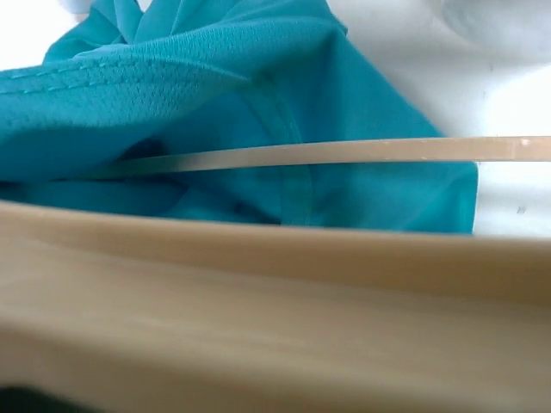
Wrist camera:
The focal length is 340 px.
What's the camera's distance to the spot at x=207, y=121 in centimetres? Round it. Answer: 14 cm
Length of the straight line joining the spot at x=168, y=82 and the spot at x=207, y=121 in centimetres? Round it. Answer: 4 cm
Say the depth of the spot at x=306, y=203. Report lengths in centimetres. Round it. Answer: 16 cm
